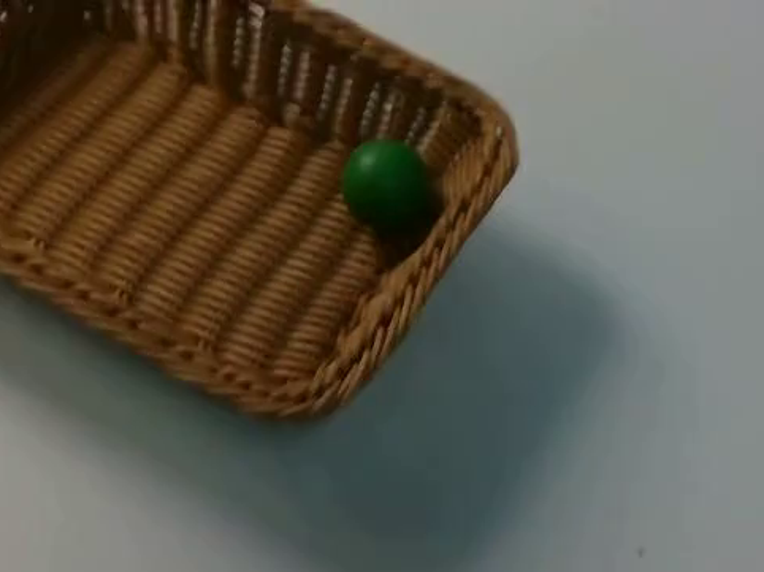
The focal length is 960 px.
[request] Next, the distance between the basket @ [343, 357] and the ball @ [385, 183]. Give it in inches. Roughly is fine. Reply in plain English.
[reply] The distance separating the basket @ [343, 357] and the ball @ [385, 183] is roughly 4 in.
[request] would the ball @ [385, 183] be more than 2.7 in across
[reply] Nope.
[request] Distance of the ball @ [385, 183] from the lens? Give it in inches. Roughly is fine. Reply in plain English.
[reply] The camera depth at the ball @ [385, 183] is 18 in.
